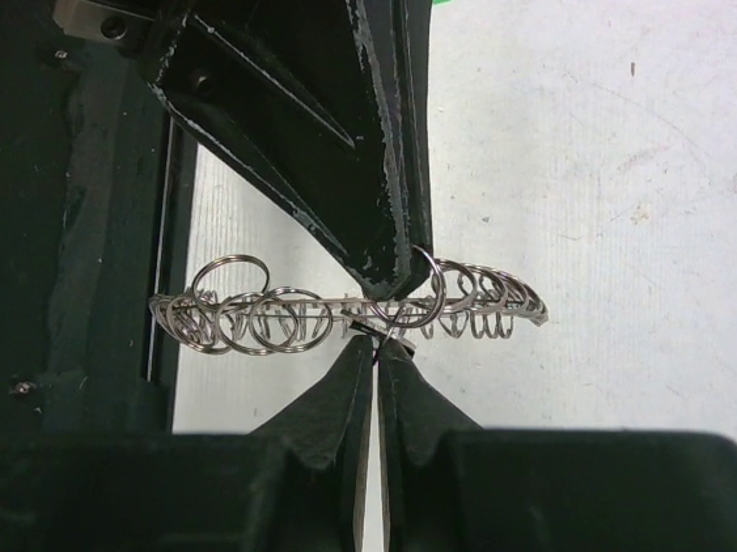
**Question:** What depth would a depth sensor at the camera report for the spot at (165,390) (mm)? Tell me briefly.
**Answer:** Close to 369 mm.

**Question:** What depth would a depth sensor at the camera report for the spot at (342,206) (mm)? Tell me briefly.
**Answer:** Close to 127 mm.

**Question:** What depth would a depth sensor at the camera report for the spot at (228,172) (mm)? Tell me briefly.
**Answer:** Close to 390 mm.

